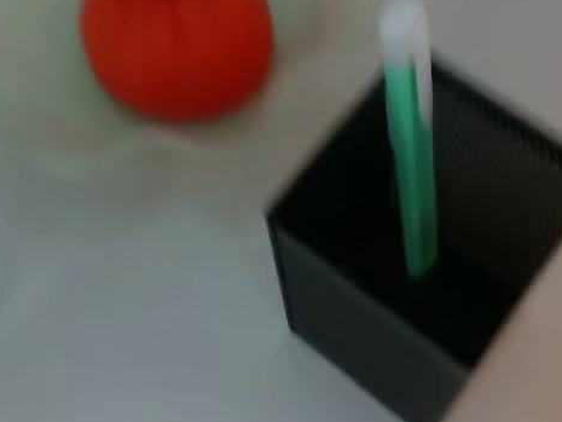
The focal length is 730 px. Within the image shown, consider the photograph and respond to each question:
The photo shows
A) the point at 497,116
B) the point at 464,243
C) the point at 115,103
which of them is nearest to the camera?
the point at 497,116

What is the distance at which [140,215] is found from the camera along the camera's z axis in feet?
1.10

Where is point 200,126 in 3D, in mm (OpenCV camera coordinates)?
(-38, -40, 350)

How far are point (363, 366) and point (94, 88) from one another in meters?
0.19

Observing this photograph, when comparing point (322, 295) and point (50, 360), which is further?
point (50, 360)

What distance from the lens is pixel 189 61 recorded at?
0.31 m

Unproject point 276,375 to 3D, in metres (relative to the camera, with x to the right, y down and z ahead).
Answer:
(-0.002, 0.068, 0.301)

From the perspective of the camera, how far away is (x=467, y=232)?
0.931ft

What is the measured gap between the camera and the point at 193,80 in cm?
31.9

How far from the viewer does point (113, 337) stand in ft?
1.02

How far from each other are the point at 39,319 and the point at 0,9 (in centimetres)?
15.1

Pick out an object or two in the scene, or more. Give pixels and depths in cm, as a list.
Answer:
- pen holder (442, 288): 30.6 cm

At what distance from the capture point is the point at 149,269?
32.4 cm

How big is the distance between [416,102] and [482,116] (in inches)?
1.03

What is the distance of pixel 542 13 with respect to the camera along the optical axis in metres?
0.36

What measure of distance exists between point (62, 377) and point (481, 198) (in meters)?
0.18

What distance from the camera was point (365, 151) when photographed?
0.24m

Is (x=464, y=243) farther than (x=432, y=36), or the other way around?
(x=432, y=36)
